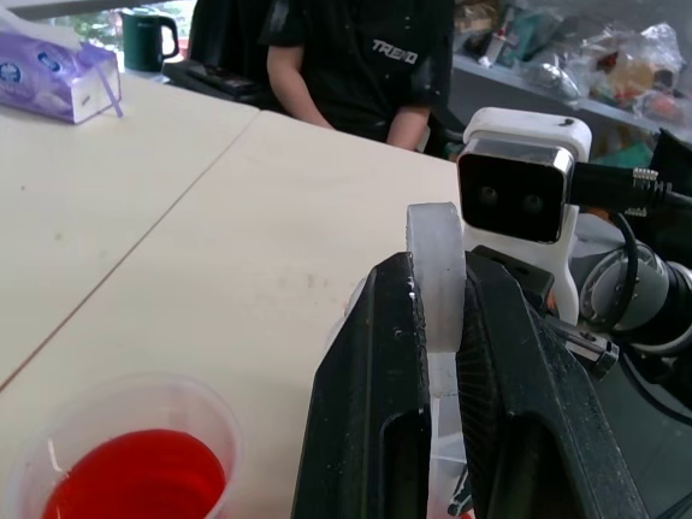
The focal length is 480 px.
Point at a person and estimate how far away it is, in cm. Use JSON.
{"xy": [360, 37], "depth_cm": 101.8}
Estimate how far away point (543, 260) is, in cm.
19.5
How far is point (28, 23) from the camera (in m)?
0.483
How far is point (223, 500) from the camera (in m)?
0.184
